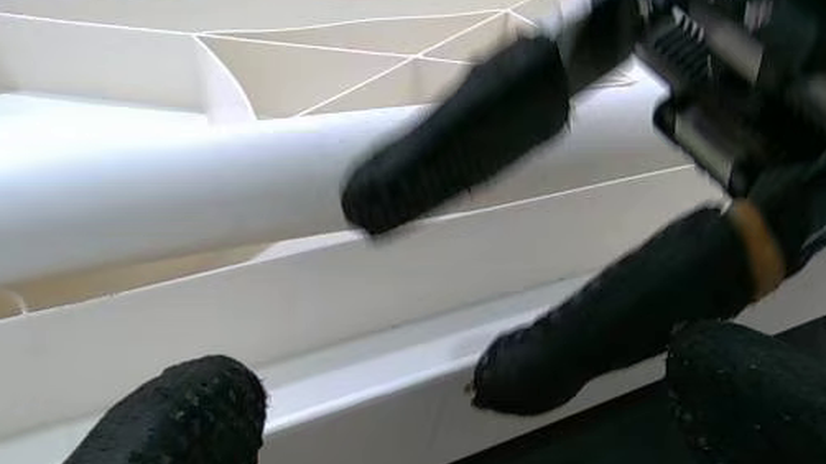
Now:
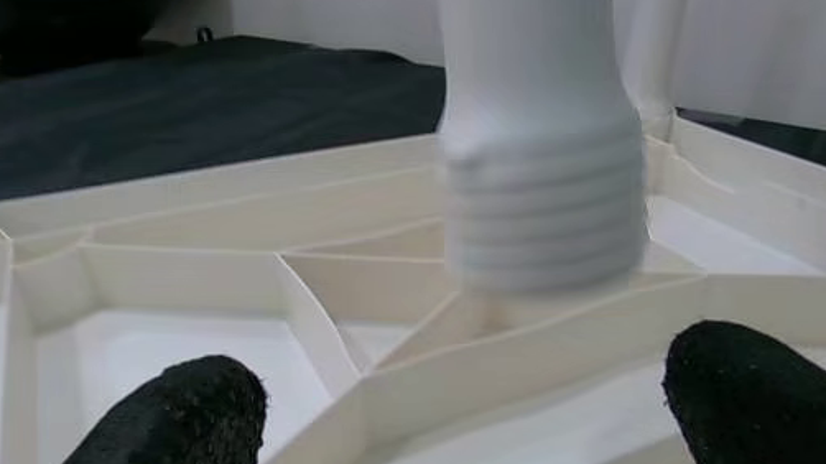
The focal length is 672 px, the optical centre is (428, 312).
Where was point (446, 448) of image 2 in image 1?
hidden
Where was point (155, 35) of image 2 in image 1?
out of view
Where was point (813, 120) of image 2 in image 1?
hidden
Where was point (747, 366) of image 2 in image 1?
on the gripper
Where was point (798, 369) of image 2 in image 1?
on the gripper
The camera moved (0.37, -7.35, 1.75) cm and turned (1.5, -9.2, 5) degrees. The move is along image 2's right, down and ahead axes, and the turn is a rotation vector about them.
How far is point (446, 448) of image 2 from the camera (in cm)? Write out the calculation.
Match in image 1: hidden, so can't triangulate
Depth by eye ≈ 22.0 cm
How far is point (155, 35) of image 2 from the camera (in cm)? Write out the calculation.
Match in image 1: out of view, so can't triangulate
Depth by eye ≈ 97.5 cm
